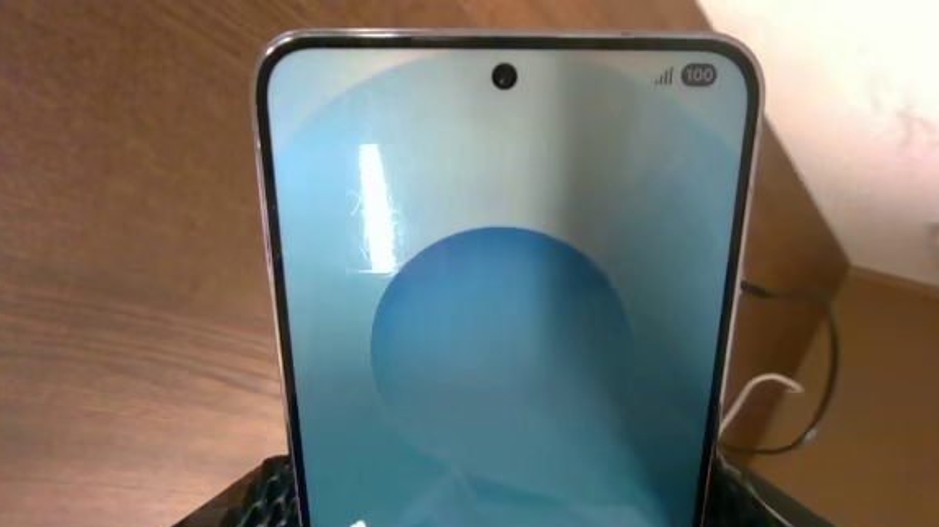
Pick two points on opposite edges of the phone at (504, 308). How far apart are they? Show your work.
Real size ≈ 7.0 cm
Edges: (276, 308), (733, 310)
Size in the image = √((733 - 276)² + (310 - 308)²) = 457 px
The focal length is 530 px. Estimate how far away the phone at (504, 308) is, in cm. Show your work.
Distance from the camera = focal length × real size / size in the image = 530 × 7.0 / 457 = 8.1 cm
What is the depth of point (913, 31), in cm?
36.9
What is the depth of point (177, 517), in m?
0.317
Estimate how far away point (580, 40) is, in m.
0.073
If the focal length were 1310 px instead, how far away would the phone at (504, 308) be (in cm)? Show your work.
Distance from the camera = focal length × real size / size in the image = 1310 × 7.0 / 457 = 20.1 cm
